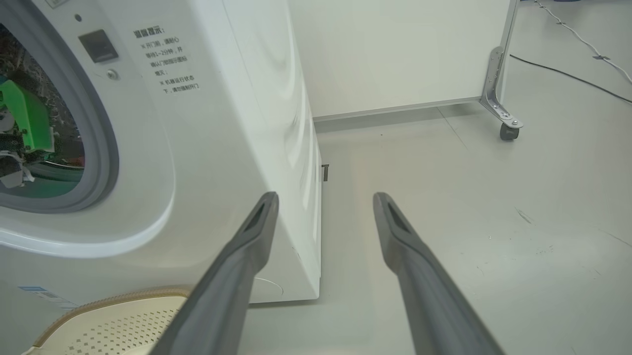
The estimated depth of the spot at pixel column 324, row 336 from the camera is forty-two centimetres.
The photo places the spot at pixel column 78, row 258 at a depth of thirty-five centimetres.
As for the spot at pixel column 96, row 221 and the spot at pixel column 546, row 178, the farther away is the spot at pixel column 546, row 178.
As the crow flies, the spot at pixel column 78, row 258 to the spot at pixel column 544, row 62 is one hundred seventy-one centimetres.
